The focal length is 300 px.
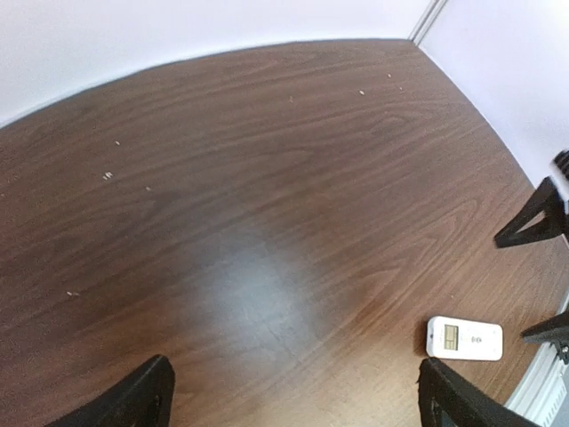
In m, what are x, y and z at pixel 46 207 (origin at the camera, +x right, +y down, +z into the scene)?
(-0.285, -0.017, 0.267)

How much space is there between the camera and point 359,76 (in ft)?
1.63

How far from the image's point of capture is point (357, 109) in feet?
1.48

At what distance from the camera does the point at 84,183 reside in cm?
29.1

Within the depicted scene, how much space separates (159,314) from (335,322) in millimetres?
179

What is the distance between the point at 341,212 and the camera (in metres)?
0.36

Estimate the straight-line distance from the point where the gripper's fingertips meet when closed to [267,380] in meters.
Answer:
0.20

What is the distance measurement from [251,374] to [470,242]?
358 millimetres

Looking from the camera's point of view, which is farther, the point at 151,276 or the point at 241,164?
the point at 241,164

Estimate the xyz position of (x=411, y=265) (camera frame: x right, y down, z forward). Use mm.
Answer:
(149, 54, 353)

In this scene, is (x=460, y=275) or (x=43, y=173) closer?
(x=43, y=173)

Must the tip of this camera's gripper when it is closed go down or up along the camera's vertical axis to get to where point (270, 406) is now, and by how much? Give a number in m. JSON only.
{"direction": "down", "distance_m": 0.123}

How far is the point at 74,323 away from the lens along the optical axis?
0.23 metres

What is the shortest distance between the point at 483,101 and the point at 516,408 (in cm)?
65.7

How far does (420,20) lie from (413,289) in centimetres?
70.6

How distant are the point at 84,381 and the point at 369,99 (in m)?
0.56

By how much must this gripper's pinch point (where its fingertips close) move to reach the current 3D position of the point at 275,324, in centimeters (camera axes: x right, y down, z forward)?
(-1.8, 4.8, 19.2)

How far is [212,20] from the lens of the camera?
39.9cm

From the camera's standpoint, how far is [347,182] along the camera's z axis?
380 millimetres

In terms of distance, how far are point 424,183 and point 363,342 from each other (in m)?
0.26

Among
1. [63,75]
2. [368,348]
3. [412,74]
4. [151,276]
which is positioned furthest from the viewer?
[412,74]

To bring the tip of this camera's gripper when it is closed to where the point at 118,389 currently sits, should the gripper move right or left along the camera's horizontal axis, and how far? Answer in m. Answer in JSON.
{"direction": "left", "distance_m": 0.050}

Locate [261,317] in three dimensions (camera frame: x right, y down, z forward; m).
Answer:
(-0.030, 0.093, 0.285)

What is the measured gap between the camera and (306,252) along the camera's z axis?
1.068 ft

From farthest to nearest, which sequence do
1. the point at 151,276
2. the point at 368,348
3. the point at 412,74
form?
the point at 412,74, the point at 368,348, the point at 151,276

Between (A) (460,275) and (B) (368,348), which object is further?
(A) (460,275)

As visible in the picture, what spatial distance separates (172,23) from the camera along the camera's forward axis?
365 millimetres
